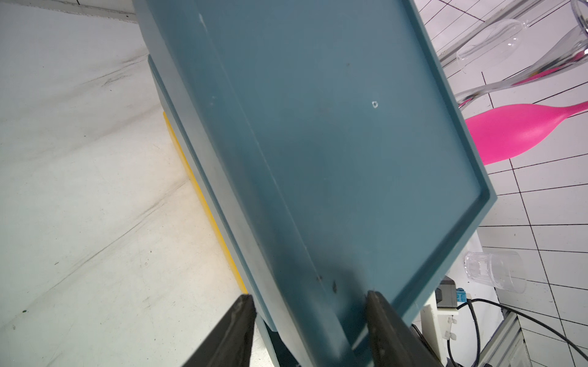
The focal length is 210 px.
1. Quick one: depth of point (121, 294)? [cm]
roughly 21.7 centimetres
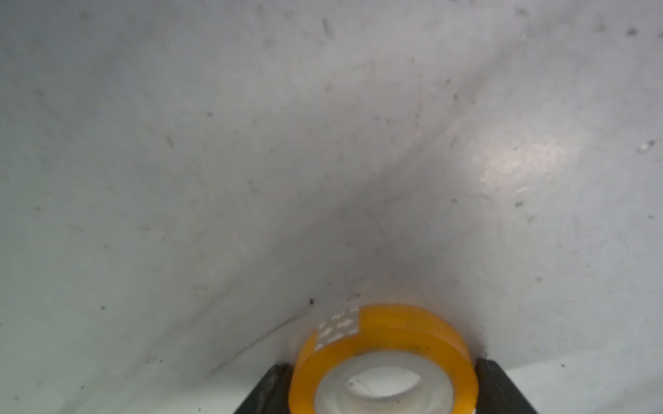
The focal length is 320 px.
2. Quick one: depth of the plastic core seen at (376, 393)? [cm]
roughly 9.3 centimetres
